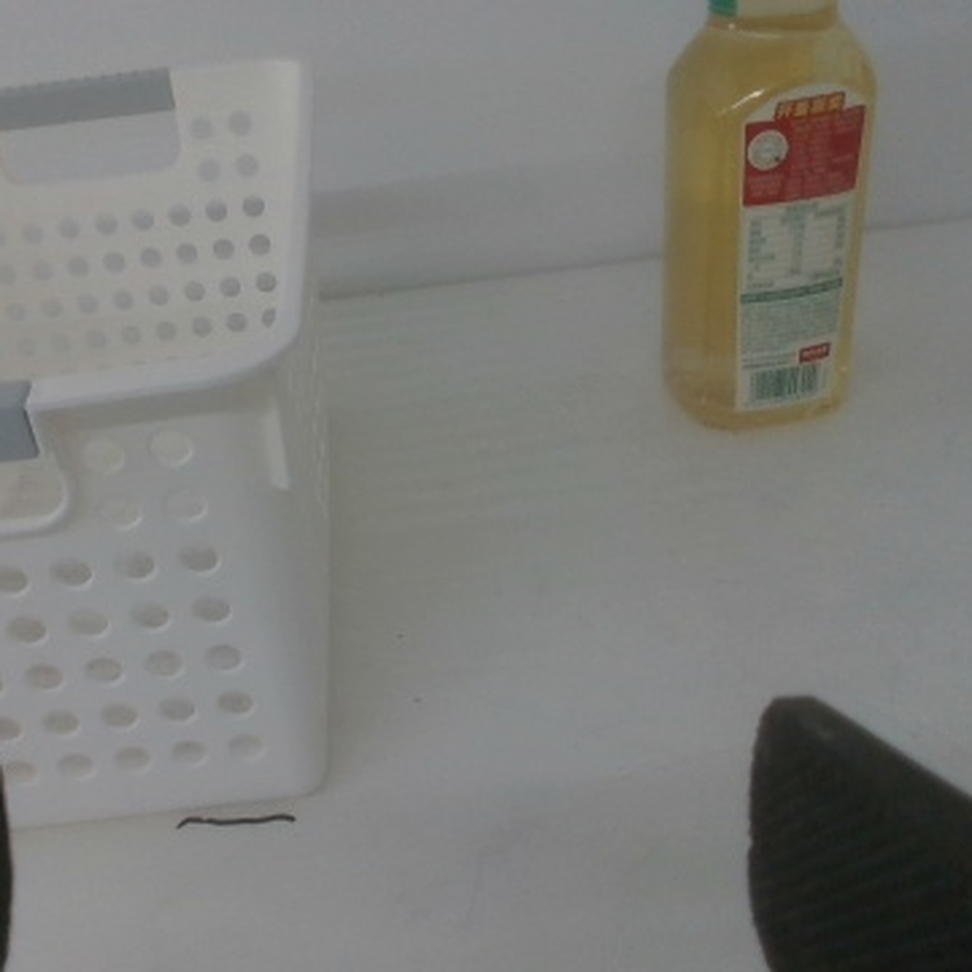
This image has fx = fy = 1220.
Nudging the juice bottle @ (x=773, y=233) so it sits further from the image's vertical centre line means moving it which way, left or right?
Right.

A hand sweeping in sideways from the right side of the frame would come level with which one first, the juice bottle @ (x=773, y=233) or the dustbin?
The juice bottle.

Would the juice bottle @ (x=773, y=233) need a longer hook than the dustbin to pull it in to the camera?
Yes.

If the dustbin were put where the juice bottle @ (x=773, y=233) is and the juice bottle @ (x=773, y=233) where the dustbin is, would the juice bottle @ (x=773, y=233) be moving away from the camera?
No.

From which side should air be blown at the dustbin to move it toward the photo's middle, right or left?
Left.

